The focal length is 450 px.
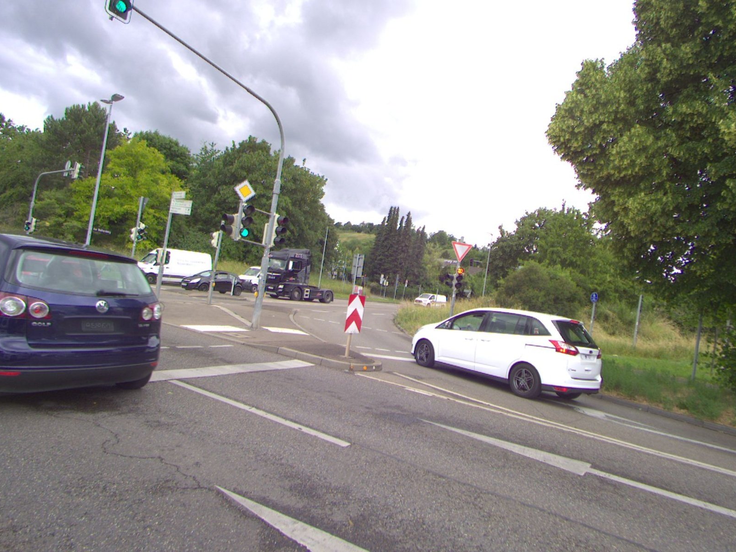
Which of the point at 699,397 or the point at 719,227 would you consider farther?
the point at 699,397

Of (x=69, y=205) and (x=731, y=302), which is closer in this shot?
(x=731, y=302)

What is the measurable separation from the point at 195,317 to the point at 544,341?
9832 millimetres

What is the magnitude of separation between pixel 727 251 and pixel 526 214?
36.6m

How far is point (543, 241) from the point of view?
3632cm

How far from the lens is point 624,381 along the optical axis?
410 inches

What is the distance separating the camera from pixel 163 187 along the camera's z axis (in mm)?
48130

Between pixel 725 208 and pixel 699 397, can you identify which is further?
pixel 699 397

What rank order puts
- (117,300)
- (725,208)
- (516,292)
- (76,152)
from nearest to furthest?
(117,300) < (725,208) < (516,292) < (76,152)

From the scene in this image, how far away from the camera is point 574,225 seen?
3482 cm

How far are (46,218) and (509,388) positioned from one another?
51.7 metres

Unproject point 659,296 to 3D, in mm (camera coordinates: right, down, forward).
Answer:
(7860, 543, 11951)

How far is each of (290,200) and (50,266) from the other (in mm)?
57989

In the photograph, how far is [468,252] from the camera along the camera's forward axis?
58.4 ft

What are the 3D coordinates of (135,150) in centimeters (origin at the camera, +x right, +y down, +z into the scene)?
(-2437, -1271, 4892)

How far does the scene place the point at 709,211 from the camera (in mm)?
10122

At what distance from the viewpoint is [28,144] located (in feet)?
164

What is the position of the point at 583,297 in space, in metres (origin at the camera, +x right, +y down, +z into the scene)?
(12.77, 1.25, 26.40)

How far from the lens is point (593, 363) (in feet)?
27.7

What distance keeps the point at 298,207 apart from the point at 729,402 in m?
61.8

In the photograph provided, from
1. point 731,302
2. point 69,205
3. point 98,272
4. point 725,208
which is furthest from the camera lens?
point 69,205

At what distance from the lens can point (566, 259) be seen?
32.3m

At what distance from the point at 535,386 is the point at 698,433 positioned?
2.88 meters
